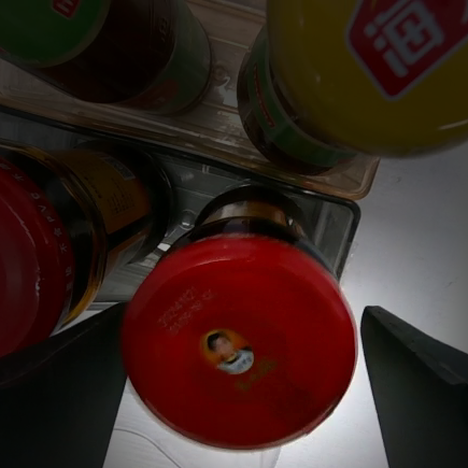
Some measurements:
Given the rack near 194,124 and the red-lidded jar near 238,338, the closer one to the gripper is the red-lidded jar.
